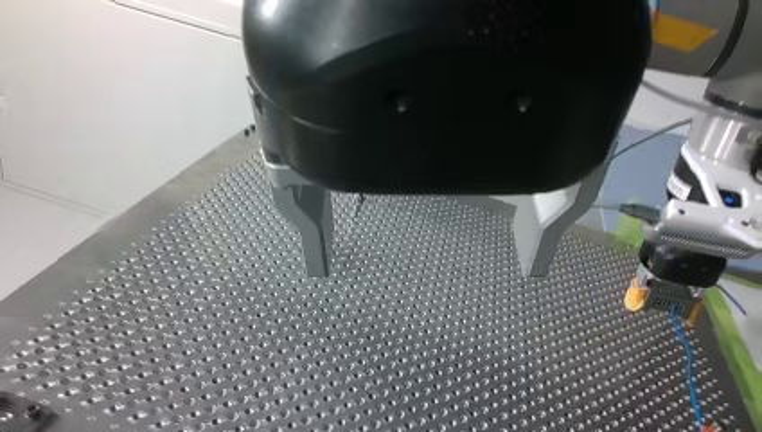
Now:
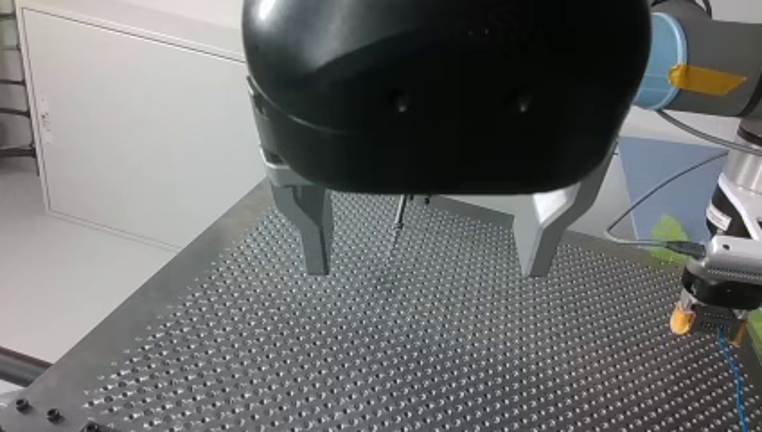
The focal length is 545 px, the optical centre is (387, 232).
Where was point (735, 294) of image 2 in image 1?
[692, 269]
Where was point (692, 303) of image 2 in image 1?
[648, 278]
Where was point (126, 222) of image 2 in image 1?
[82, 194]
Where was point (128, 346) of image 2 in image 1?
[50, 311]
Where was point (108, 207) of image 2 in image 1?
[64, 178]
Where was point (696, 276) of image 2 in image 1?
[654, 249]
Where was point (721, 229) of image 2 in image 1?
[680, 199]
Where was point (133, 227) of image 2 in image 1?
[90, 200]
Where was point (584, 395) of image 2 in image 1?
[540, 374]
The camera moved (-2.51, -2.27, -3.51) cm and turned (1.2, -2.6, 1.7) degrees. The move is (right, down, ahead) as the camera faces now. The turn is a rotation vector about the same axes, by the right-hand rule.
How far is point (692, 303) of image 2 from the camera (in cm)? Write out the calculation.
Same point in image 1: (648, 278)
Lens distortion: small
Without the rotation = (648, 278) rotated by (-1.2, 2.6, -1.7) degrees = (681, 282)
Disparity in y = 282 - 303 = -21 px
Pixels from centre = 282 - 232 = 50 px
Depth = (focal length × move down - pixels from centre × move ahead) / disparity = (545 × (-2.27) - 50 × (-3.51)) / (-21) = (-1237.15 - (-175.5)) / (-21) = -1061.65 / (-21) = 50.6 cm
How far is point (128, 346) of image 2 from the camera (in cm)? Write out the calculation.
Same point in image 1: (50, 311)
Lens distortion: small
Without the rotation = (50, 311) rotated by (-1.2, 2.6, -1.7) degrees = (85, 330)
Disparity in x = 85 - 128 = -43 px
Pixels from centre = 85 - 387 = -302 px
Depth = (focal length × move right - pixels from centre × move ahead) / disparity = (545 × (-2.51) - (-302) × (-3.51)) / (-43) = (-1367.95 - 1060.02) / (-43) = -2427.97 / (-43) = 56.5 cm
